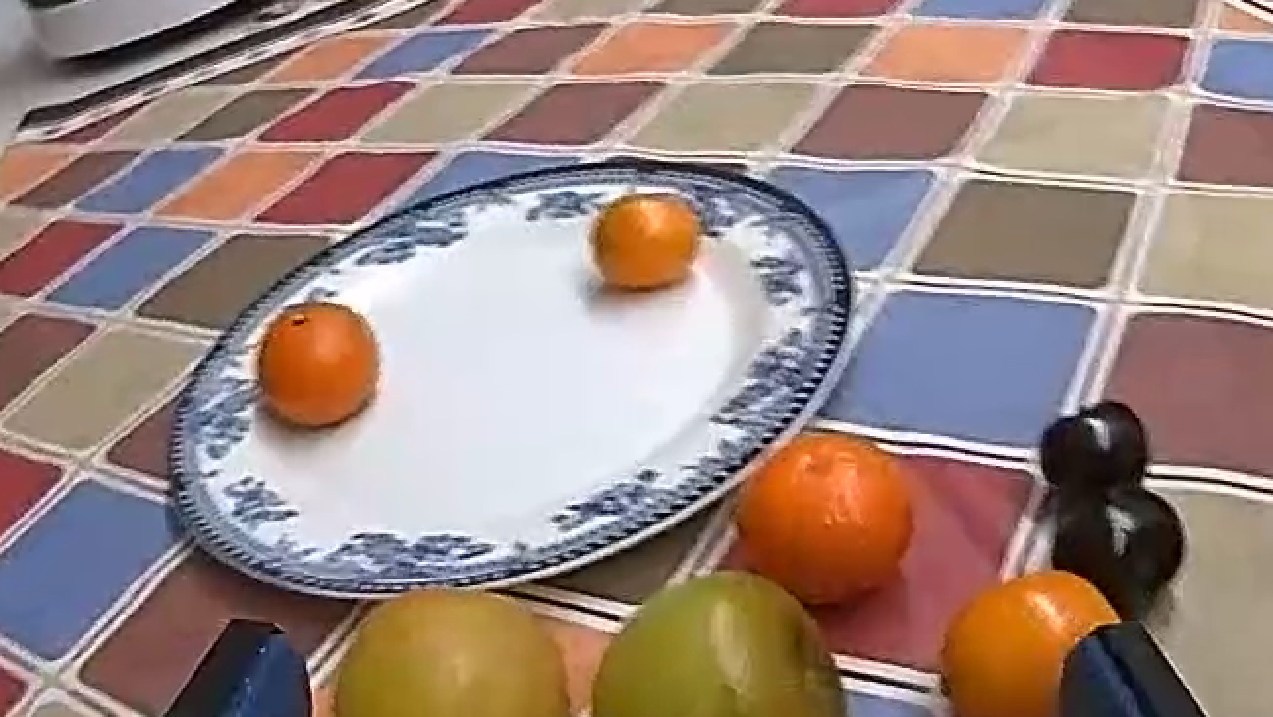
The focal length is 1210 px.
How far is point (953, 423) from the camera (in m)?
0.32
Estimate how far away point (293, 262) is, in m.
0.47
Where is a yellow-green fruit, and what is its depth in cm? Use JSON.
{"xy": [714, 704], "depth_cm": 20.5}
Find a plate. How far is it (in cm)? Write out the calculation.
Position in the image: (551, 419)
Endpoints: (170, 478), (850, 284)
Size in pixels = √((850 − 170)² + (478 − 284)²) = 707 px
True size ≈ 21.2 cm
Distance = focal length × true size ÷ size in pixels = 1210 × 21.2 ÷ 707 = 36.3 cm
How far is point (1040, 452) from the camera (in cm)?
27.7
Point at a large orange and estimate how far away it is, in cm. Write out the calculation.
Position in the image: (822, 509)
Endpoints: (760, 467), (901, 567)
Size in pixels = √((901 − 760)² + (567 − 467)²) = 173 px
True size ≈ 3.8 cm
Distance = focal length × true size ÷ size in pixels = 1210 × 3.8 ÷ 173 = 26.6 cm
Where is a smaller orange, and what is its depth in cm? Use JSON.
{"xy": [1008, 641], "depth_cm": 22.0}
